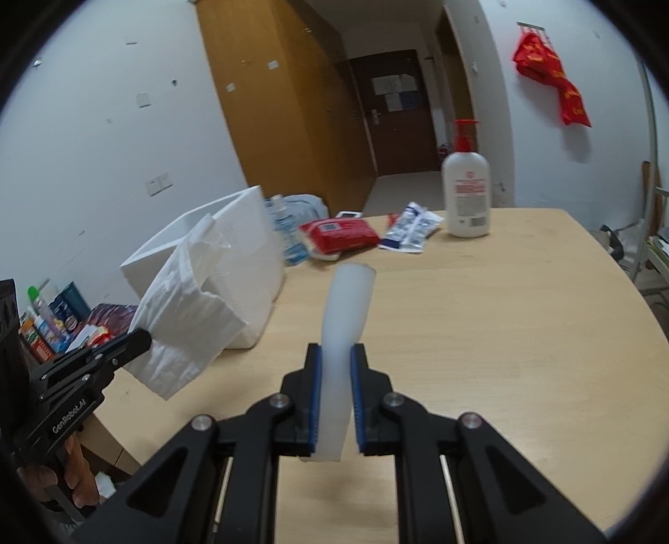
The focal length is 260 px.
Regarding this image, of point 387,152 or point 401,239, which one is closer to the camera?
point 401,239

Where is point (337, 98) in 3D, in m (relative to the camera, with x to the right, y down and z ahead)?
(0.026, -1.911, 2.116)

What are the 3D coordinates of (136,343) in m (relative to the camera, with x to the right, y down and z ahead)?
(-0.151, 0.045, 0.148)

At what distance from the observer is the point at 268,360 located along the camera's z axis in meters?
0.290

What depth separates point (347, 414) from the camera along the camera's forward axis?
115 millimetres

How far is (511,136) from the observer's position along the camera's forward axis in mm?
1046

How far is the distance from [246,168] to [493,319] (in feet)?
6.248

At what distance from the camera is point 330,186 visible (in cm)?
181.0

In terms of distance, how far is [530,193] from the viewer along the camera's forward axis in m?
1.178

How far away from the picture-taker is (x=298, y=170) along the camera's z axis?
1.632 meters

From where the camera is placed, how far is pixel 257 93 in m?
1.315

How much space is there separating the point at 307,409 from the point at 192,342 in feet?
0.426

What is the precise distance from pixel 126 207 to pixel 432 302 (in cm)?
131.0

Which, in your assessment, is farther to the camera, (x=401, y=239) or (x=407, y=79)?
(x=407, y=79)

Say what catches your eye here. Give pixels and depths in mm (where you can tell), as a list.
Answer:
- little water bottle (289,234)
- small packet (412,232): 420 mm
- red wipes pack (339,232): 413 mm
- white foam strip (347,327): 127 mm
- pump bottle (466,195): 351 mm

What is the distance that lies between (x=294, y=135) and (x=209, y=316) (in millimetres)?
1671

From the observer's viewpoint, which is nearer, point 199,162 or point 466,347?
point 466,347

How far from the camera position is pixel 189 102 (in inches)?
44.57
